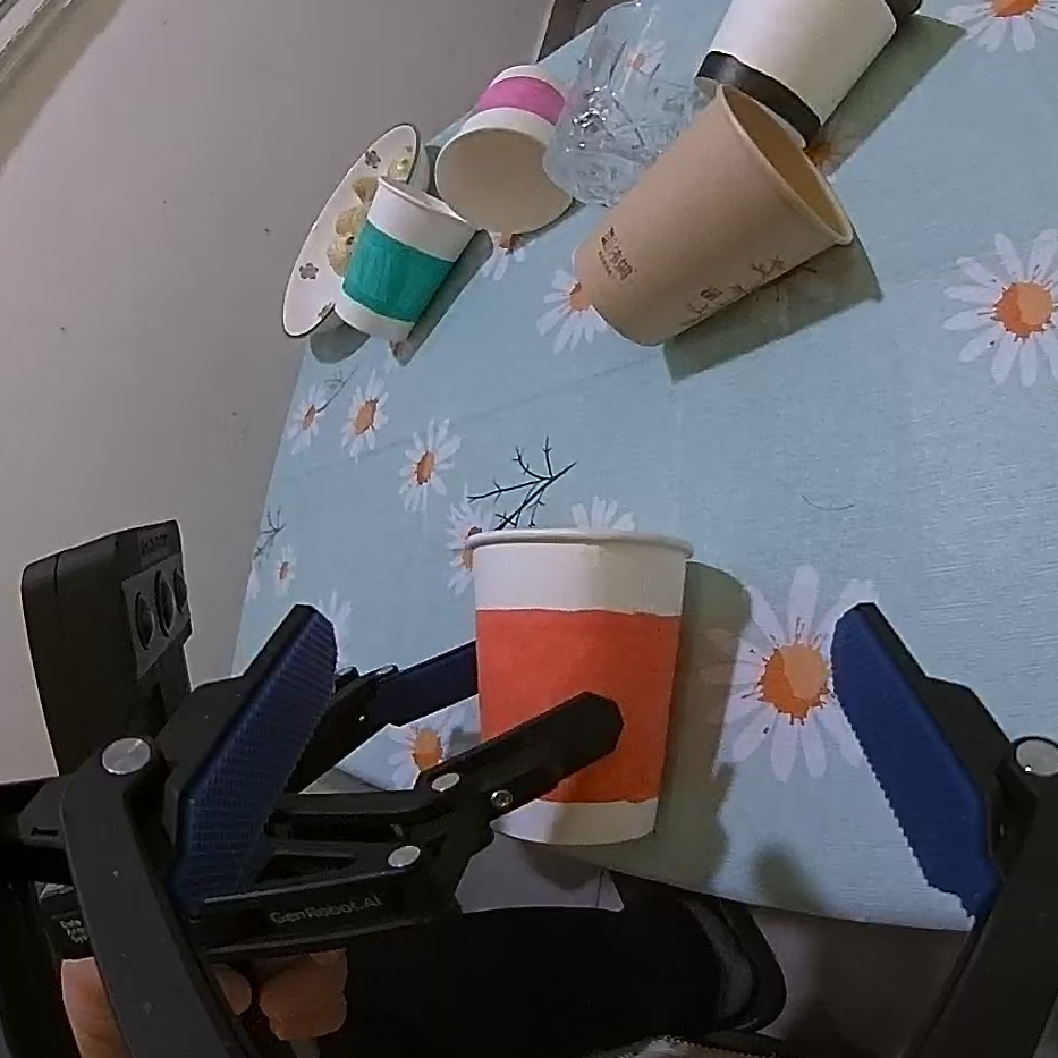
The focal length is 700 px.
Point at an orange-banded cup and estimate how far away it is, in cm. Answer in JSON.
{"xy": [575, 608], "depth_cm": 18.7}
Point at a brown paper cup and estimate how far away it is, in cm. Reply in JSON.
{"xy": [733, 209], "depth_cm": 20.9}
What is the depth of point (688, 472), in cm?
25.2
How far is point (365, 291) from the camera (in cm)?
41.5
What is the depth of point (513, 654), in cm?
19.3
